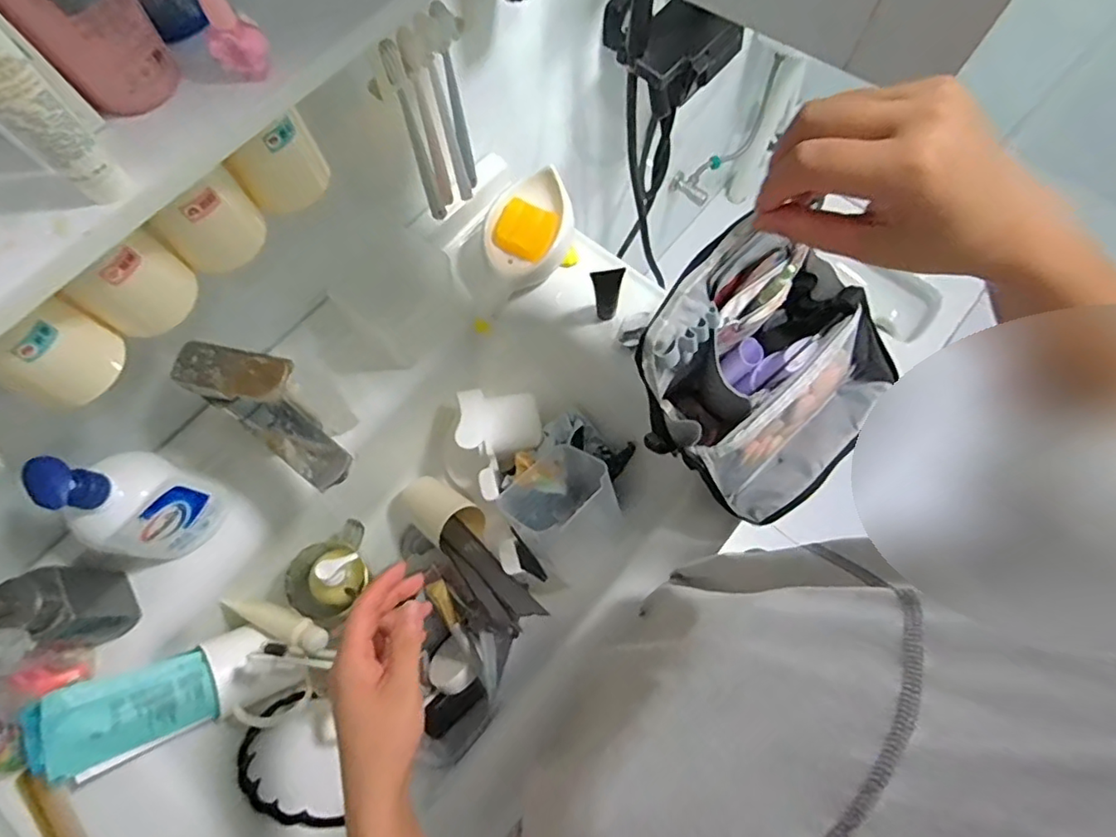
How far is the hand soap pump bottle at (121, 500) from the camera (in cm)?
49.9
